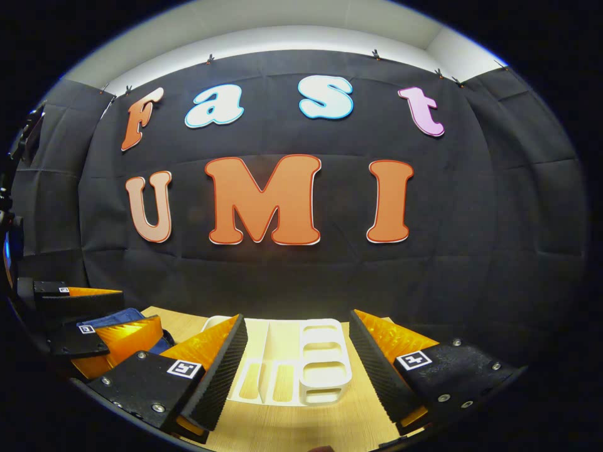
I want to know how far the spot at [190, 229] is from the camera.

64.1 centimetres

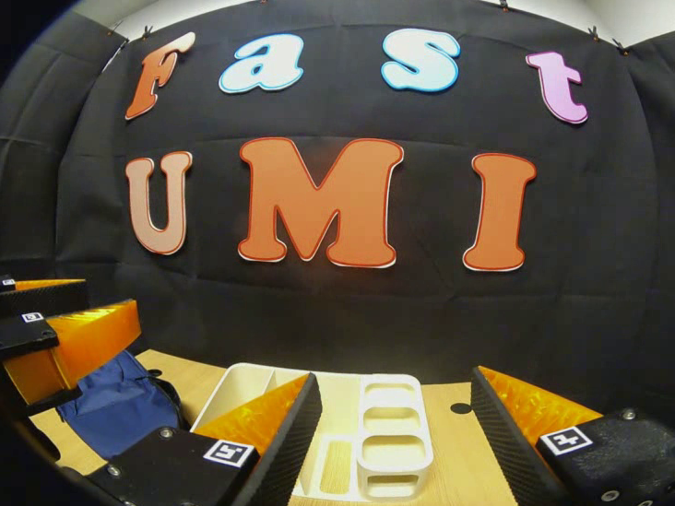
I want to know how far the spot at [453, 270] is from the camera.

63.5 centimetres

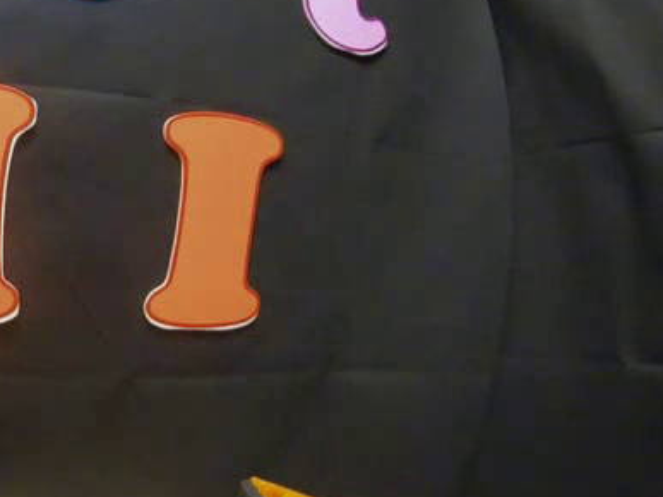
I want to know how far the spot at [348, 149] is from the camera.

79.6 centimetres

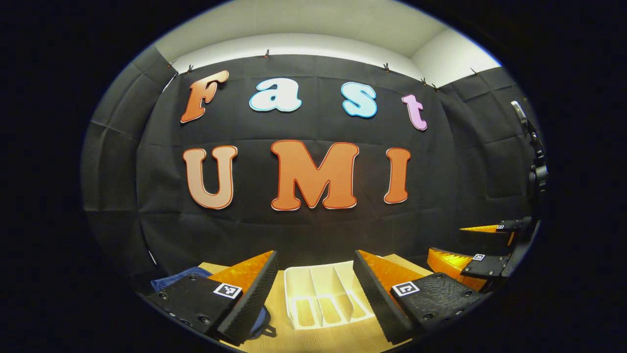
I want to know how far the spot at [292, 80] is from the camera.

62.6 centimetres

